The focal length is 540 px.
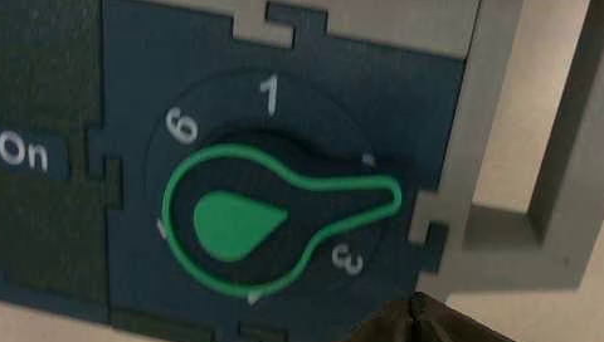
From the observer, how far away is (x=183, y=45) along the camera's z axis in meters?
0.15

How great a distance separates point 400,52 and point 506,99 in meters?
0.10

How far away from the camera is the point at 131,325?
18.8 cm

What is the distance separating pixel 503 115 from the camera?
0.718ft

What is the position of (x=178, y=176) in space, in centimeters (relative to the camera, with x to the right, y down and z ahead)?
(-3.1, 0.2, 14.3)

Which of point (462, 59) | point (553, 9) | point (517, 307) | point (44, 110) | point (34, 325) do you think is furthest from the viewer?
point (34, 325)

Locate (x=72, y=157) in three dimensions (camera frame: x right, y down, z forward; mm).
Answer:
(-68, -3, 174)

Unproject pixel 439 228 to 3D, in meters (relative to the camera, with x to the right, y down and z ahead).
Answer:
(0.040, 0.016, 0.150)

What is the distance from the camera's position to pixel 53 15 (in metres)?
0.16

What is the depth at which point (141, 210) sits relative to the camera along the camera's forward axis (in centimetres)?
17.3

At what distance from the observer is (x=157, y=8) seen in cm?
15.3

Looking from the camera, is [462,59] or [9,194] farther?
[9,194]

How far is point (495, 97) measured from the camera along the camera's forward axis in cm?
13.6

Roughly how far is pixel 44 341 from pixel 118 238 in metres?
0.18

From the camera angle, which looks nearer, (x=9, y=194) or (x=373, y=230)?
(x=373, y=230)

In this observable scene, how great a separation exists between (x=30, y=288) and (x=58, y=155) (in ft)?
0.17

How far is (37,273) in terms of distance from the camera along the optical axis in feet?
0.63

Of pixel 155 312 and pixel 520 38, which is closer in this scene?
pixel 155 312

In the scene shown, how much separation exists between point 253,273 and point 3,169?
0.09 m

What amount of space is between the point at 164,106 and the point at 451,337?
4.08 inches

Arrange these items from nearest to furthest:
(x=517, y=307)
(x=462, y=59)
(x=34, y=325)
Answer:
(x=462, y=59) → (x=517, y=307) → (x=34, y=325)

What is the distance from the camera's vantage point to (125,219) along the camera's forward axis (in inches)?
6.91

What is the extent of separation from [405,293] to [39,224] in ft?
0.39
